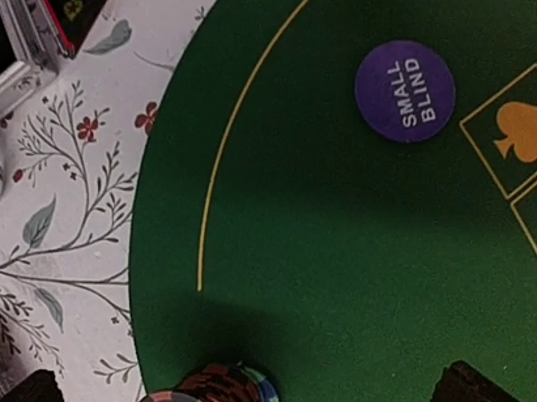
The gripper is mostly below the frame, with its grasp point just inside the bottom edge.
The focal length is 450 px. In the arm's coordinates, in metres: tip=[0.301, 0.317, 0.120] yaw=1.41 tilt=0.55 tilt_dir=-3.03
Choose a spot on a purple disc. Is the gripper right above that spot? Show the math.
Purple disc: at (405, 93)
Going straight down, the gripper lands at: (286, 305)
Gap right in the image: about 0.057 m
Gap up in the image: about 0.093 m
Image right, in the arm's axes = (cos(yaw), sin(yaw)) = (cos(1.41), sin(1.41)) = (0.160, 0.987)
Image up, in the arm's axes = (-sin(yaw), cos(yaw)) = (-0.987, 0.160)
Move = gap right * image right + gap up * image up = 0.057 * (0.160, 0.987) + 0.093 * (-0.987, 0.160) = (-0.083, 0.071) m
New position = tip + move = (0.301, 0.317) + (-0.083, 0.071) = (0.218, 0.388) m
Distance to move = sqrt((-0.083)^2 + 0.071^2) = 0.109 m
Lined up (within 0.02 m)? 0.109 >= 0.02, so no
